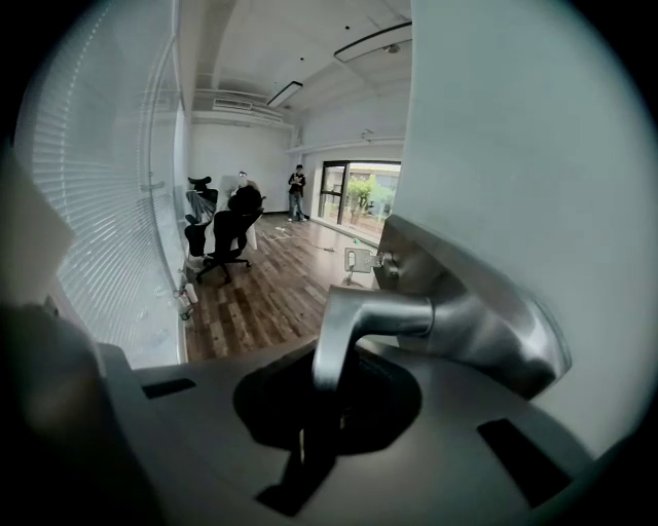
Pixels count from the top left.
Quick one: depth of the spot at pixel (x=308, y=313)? The spot at pixel (x=308, y=313) has a depth from the camera of 140.5 cm.
